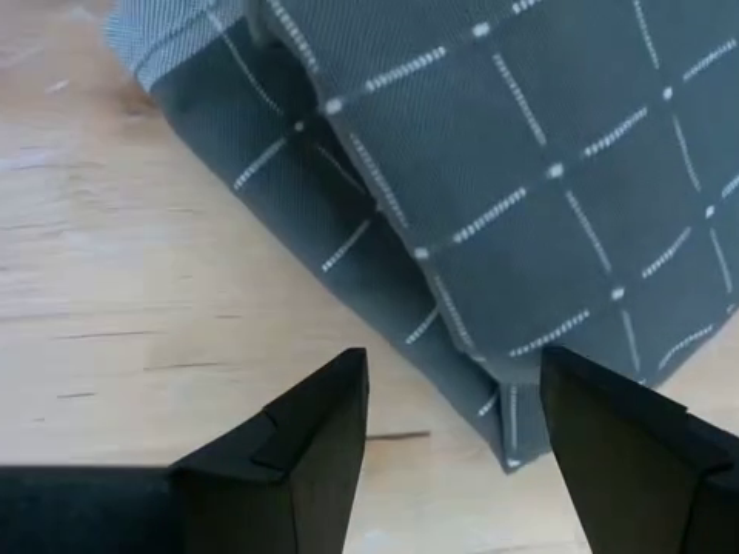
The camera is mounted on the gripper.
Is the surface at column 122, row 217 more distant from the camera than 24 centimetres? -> nope
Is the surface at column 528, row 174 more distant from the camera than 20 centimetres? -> nope
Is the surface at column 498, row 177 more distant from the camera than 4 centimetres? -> yep
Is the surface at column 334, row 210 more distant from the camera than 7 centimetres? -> yep
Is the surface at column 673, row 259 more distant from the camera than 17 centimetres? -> nope
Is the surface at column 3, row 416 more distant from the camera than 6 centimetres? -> yep
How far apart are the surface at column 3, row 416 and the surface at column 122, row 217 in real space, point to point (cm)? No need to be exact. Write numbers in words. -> seven centimetres
